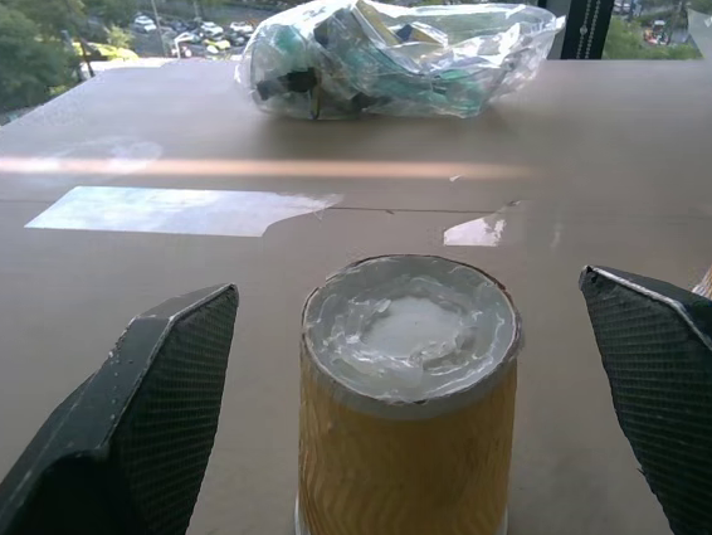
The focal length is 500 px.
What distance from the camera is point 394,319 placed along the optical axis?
0.362 feet

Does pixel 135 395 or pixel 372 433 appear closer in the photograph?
pixel 135 395

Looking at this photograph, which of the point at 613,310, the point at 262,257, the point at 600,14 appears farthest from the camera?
the point at 600,14

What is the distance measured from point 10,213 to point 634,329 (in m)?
0.401

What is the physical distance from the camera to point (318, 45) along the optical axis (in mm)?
417

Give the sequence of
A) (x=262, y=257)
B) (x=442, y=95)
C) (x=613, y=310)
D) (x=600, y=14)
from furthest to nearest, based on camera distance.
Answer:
(x=600, y=14)
(x=442, y=95)
(x=262, y=257)
(x=613, y=310)

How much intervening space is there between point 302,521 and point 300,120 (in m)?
0.423

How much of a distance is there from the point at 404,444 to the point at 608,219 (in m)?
0.278

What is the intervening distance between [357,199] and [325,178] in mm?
46

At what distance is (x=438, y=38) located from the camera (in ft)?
1.404

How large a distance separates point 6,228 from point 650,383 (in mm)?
383

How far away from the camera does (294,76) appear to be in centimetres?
42.2

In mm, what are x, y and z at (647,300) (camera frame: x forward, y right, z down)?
(79, 47, 5)

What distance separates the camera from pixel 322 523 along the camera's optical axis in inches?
4.60

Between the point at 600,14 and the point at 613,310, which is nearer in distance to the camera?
the point at 613,310

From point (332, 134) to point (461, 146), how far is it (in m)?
0.119

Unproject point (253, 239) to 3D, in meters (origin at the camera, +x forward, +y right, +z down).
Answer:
(0.308, -0.063, -0.017)

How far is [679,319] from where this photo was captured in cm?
7.1

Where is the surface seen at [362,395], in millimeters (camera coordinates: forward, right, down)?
(93, 1, 24)

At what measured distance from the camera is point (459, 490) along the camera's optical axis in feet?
0.339

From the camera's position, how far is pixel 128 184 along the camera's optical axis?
38.3 centimetres

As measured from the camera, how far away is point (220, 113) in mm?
517

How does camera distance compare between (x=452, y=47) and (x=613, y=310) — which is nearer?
(x=613, y=310)
